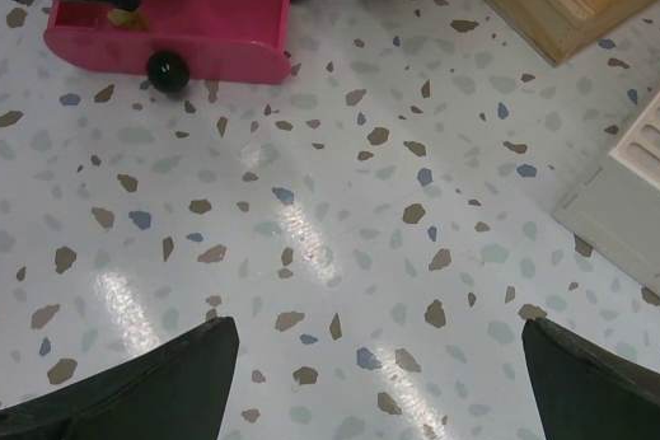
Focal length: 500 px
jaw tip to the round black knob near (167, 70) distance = 308 millimeters
